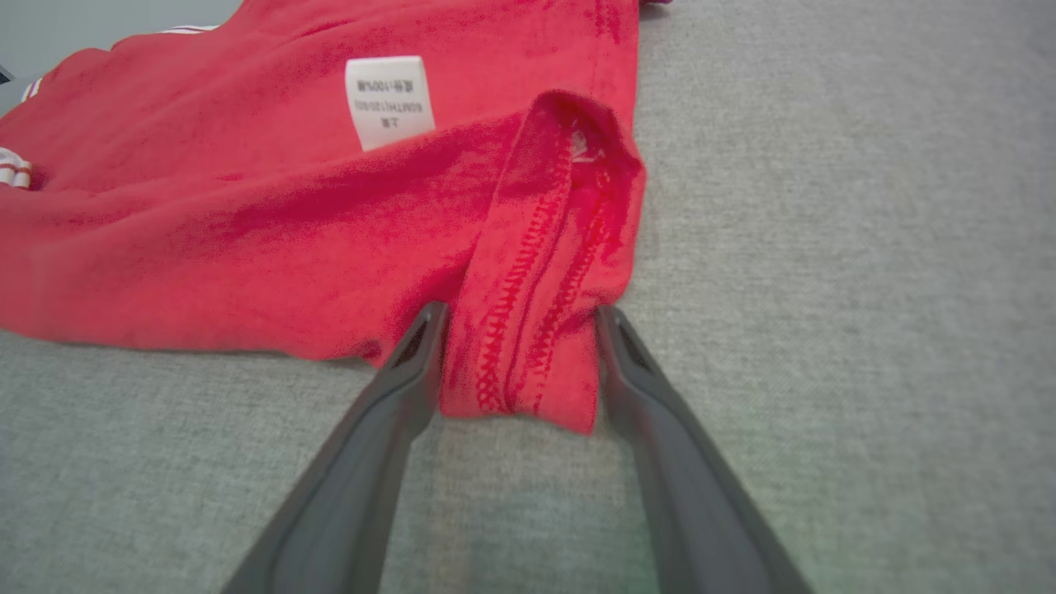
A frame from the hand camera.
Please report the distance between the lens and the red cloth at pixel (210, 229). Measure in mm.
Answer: The red cloth at pixel (210, 229) sits about 119 millimeters away.
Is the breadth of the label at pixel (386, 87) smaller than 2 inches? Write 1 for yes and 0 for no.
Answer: 1
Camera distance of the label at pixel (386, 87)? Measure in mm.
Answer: That's 107 millimeters.
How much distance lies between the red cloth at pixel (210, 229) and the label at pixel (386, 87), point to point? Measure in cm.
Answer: Around 6.9 centimeters, point to point.
